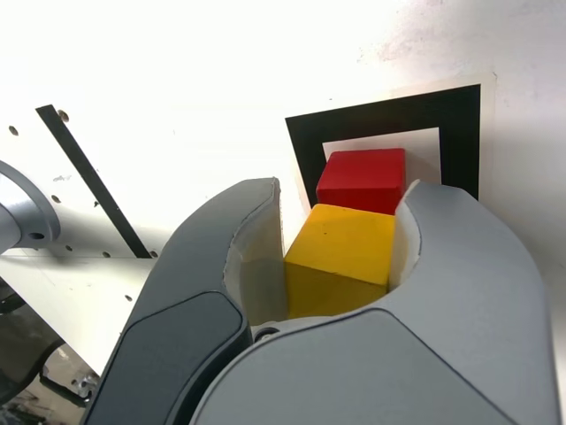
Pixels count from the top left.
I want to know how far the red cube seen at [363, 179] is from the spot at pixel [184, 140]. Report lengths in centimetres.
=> Roughly 12.4 centimetres in a straight line.
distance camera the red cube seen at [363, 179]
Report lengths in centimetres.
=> Its depth is about 16.9 centimetres.
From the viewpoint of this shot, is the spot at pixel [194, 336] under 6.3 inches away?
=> yes
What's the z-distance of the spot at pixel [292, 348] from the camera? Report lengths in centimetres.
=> The depth is 5.8 centimetres.
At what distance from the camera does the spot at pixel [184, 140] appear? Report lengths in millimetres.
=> Depth: 228 millimetres.
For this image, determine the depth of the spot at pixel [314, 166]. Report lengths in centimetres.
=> Looks like 20.9 centimetres.
